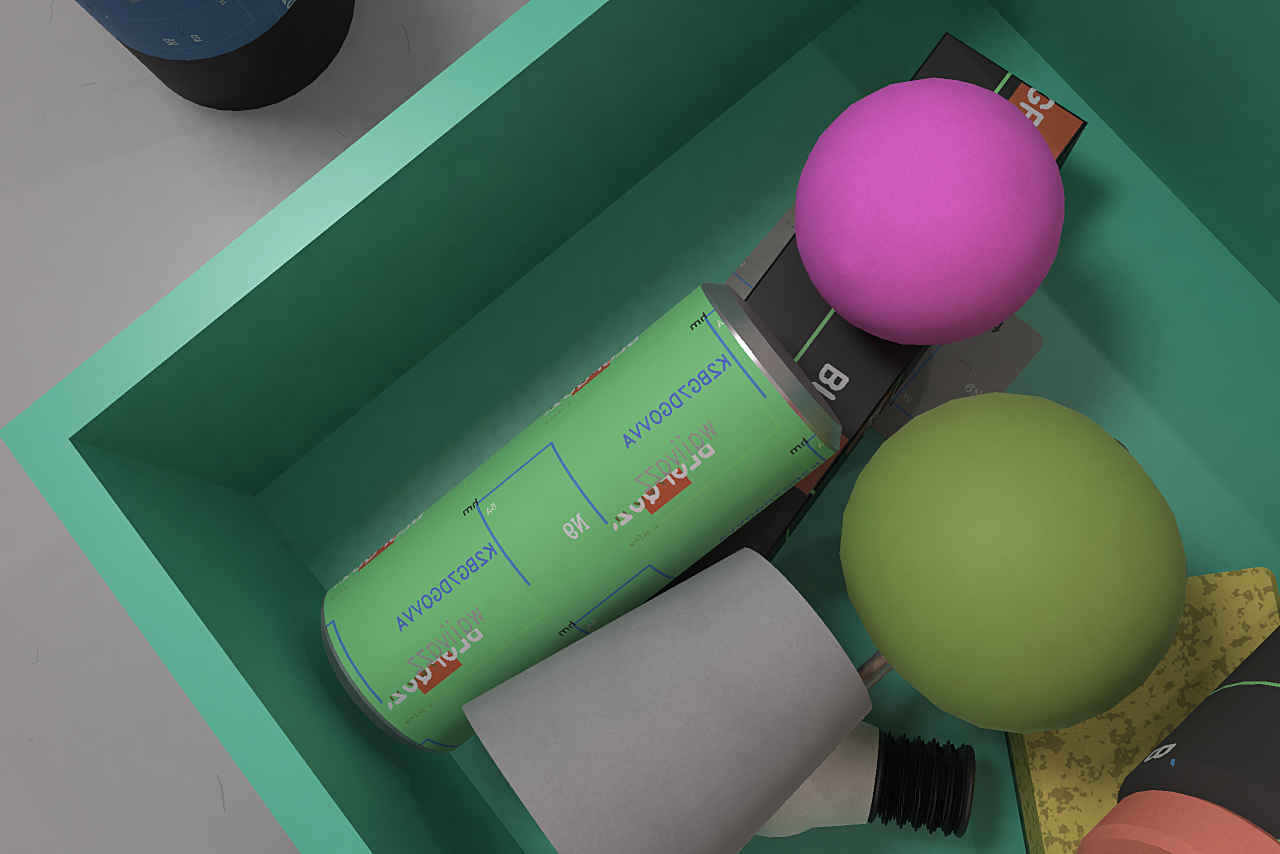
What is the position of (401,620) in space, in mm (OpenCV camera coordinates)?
(-58, 47, 337)

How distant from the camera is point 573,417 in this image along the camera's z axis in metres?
0.334

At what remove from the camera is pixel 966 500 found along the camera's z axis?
0.300m

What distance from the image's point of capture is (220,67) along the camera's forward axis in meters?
0.426

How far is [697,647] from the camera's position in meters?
0.314

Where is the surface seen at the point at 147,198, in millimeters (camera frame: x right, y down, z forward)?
(-161, -75, 457)

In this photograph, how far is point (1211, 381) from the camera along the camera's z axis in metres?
0.413

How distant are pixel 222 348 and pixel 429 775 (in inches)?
5.10

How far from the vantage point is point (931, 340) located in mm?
346

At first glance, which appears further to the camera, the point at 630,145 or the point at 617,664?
the point at 630,145

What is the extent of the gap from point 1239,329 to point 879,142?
0.507ft

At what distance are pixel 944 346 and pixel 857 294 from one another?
0.302 feet

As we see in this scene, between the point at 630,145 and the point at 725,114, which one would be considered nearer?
the point at 630,145

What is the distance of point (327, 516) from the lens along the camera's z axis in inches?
16.97

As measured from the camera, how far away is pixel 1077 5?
0.393 meters

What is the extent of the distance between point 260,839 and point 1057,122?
313 mm

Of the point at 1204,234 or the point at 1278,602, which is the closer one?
the point at 1278,602
